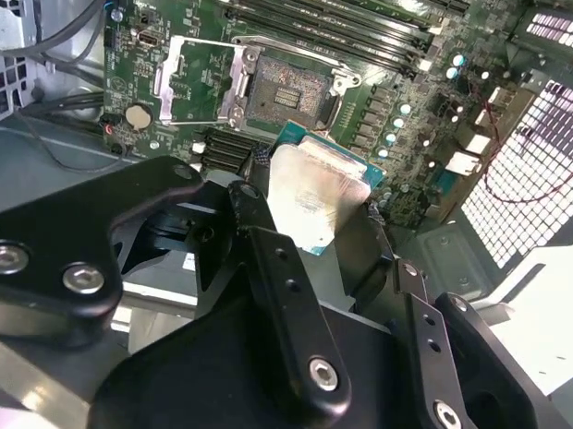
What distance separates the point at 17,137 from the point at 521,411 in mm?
370

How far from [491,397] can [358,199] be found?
81 mm

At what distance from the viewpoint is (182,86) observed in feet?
0.95

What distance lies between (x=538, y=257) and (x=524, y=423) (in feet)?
0.54

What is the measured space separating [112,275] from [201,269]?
43 mm

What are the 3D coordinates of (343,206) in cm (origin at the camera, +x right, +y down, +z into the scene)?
(2.3, -0.3, 15.0)

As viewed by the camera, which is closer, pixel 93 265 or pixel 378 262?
pixel 93 265

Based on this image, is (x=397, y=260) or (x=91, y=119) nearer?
(x=397, y=260)

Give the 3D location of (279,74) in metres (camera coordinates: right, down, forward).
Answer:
(-0.005, -0.107, 0.280)

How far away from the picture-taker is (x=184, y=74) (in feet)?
0.93

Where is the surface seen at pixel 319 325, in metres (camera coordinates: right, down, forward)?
(0.006, 0.022, 0.071)

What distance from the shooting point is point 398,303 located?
3.92 inches

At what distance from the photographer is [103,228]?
0.07 meters

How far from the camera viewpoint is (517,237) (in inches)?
9.47

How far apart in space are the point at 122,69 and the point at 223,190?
22.6 cm

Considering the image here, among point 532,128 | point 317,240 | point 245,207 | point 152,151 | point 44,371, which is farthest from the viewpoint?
point 152,151

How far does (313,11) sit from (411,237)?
203 millimetres

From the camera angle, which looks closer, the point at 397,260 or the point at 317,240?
the point at 397,260

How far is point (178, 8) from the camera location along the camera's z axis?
25.9 cm

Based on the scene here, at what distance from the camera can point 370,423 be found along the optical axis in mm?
65

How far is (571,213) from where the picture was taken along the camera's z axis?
0.20m

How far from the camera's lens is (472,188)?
0.30 m

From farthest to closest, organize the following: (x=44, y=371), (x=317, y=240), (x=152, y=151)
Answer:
(x=152, y=151) > (x=317, y=240) > (x=44, y=371)
